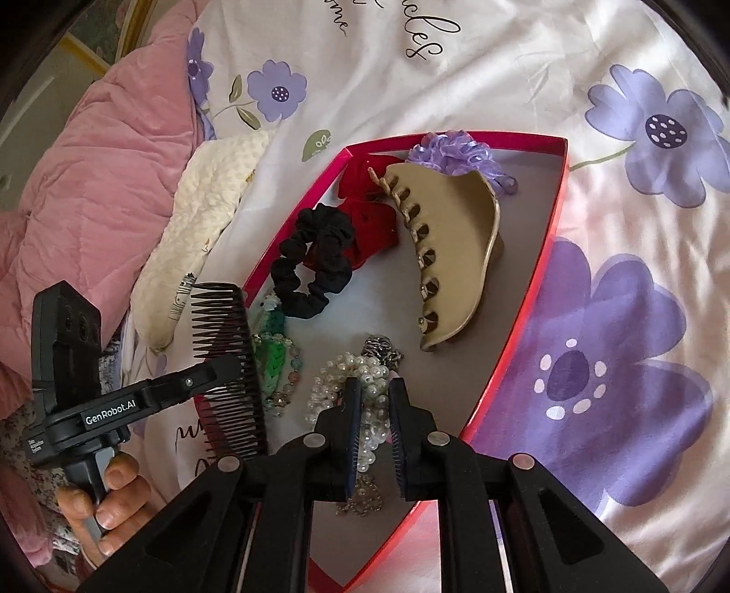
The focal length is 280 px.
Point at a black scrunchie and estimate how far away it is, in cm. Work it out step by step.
Location: (325, 227)
Endpoints: (283, 313), (344, 213)
Size in the image = sqrt((344 - 283)**2 + (313 - 213)**2) = 117 px
Physical size ~ 8.5 cm
Distance from the camera = focal length * physical size / size in the image = 280 * 8.5 / 117 = 20.3 cm
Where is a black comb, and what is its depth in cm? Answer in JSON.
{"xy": [232, 410], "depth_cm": 17.6}
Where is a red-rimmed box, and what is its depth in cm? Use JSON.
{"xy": [538, 159], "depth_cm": 14.6}
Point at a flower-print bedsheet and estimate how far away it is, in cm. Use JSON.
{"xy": [328, 85], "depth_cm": 32.4}
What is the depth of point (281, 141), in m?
0.390
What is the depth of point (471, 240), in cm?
12.4
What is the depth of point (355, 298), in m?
0.188
